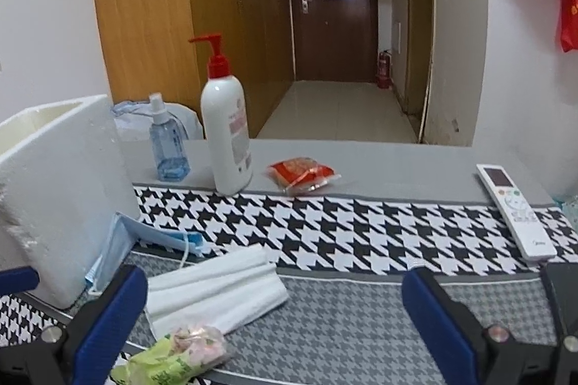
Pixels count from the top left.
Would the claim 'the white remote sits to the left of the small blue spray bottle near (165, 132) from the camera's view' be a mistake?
yes

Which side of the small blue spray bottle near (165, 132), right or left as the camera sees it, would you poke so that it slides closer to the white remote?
left

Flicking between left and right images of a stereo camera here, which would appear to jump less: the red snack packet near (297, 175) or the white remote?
the red snack packet

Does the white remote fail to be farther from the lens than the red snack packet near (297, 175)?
yes

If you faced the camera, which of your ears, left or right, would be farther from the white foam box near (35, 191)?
left

